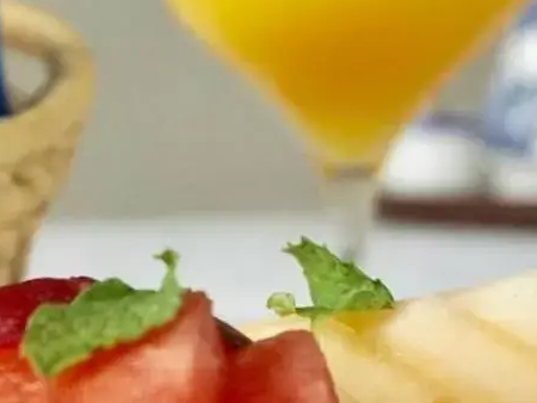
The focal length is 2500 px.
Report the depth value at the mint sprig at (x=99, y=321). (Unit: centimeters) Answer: 50 centimeters
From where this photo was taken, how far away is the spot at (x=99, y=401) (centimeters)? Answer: 49 centimeters
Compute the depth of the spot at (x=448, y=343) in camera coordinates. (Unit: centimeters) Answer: 60 centimeters
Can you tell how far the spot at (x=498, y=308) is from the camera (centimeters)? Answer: 62 centimeters
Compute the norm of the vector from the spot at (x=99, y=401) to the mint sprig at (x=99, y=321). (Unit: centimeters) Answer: 2 centimeters
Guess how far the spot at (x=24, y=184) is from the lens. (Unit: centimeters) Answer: 83 centimeters
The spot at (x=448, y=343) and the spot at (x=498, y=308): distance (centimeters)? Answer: 3 centimeters
